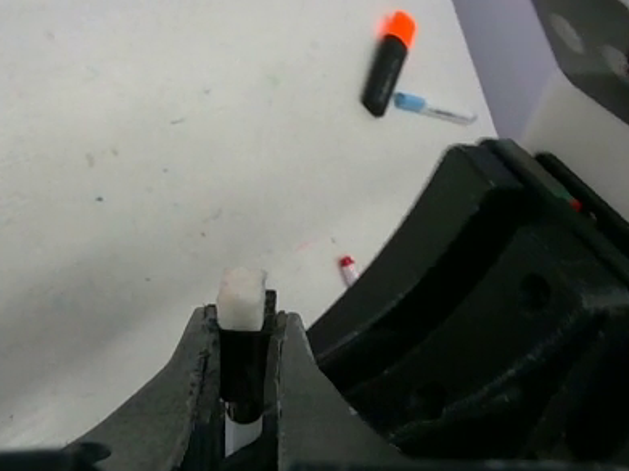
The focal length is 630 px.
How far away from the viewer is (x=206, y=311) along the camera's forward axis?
0.145m

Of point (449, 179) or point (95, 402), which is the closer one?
point (449, 179)

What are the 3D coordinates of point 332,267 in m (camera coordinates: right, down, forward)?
(0.012, 0.022, 0.436)

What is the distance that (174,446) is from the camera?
77mm

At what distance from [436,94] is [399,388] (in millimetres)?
479

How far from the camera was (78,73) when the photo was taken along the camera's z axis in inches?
12.44

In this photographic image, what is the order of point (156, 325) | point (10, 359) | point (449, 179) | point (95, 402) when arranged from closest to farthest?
1. point (449, 179)
2. point (10, 359)
3. point (95, 402)
4. point (156, 325)

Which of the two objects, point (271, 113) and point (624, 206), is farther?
point (271, 113)

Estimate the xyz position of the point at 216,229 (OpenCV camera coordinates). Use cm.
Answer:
(-5.8, -0.4, 36.6)

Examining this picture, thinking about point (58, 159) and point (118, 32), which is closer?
point (58, 159)

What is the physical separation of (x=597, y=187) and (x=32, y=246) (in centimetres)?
24.1

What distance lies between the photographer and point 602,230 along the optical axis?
0.452 feet

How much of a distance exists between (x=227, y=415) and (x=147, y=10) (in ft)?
0.935

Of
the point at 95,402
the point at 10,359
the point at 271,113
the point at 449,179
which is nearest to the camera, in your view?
the point at 449,179

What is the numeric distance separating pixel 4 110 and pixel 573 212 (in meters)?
0.255

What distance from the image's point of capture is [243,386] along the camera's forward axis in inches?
5.30

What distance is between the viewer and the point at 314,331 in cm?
16.5

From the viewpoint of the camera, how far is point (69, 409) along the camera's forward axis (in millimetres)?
286

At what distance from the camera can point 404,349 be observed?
160 mm

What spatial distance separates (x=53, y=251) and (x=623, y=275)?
25.0cm

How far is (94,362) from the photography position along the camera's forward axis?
29.8 centimetres

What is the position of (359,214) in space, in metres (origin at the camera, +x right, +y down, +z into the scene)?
(0.033, -0.016, 0.469)

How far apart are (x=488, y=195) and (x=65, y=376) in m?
0.225
